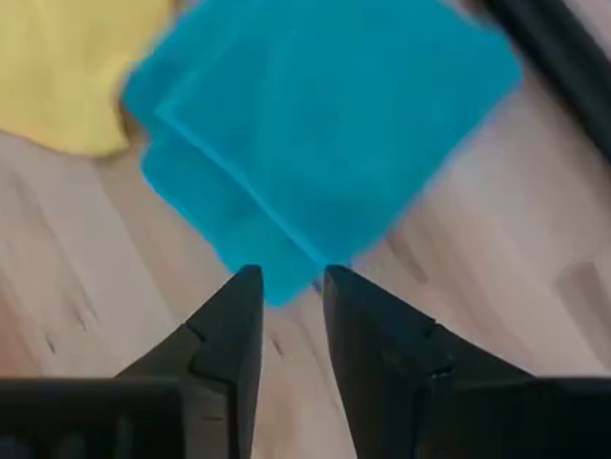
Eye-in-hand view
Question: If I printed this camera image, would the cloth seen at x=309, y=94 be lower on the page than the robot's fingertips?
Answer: no

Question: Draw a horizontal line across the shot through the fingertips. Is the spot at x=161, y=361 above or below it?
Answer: below

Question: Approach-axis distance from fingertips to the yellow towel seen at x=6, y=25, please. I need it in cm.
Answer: 22.1 cm

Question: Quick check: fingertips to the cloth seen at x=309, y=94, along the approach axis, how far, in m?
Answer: 0.142 m

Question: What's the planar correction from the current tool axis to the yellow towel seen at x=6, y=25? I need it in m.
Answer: left by 0.165 m / up by 0.055 m

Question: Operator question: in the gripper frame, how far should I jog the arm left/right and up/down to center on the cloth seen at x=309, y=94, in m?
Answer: right by 0.019 m / up by 0.022 m

